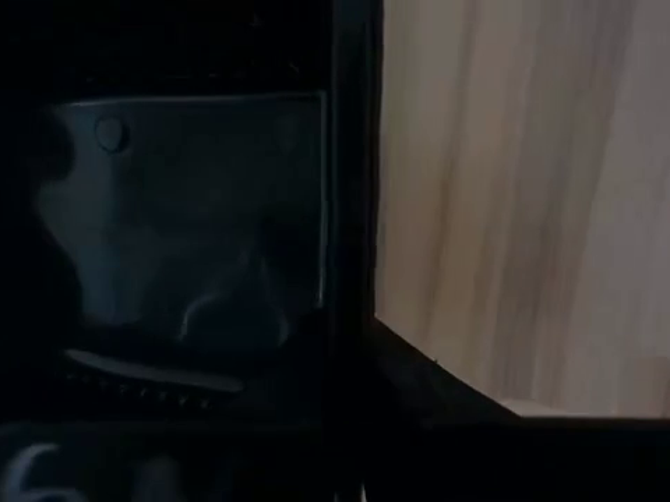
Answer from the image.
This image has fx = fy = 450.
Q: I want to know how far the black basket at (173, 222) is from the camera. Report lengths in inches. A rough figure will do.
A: 8 in.
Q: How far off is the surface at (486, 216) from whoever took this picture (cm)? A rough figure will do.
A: 17 cm.
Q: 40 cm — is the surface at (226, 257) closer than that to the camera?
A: Yes.
